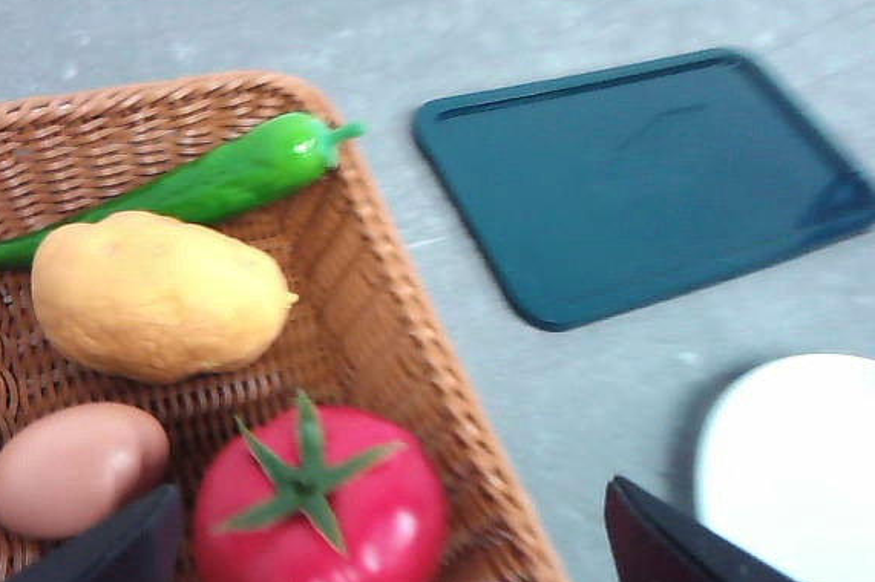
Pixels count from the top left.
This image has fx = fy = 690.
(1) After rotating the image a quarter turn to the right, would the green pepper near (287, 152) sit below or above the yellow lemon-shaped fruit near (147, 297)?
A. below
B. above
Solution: A
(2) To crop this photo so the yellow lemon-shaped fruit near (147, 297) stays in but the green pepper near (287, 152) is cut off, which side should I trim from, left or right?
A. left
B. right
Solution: B
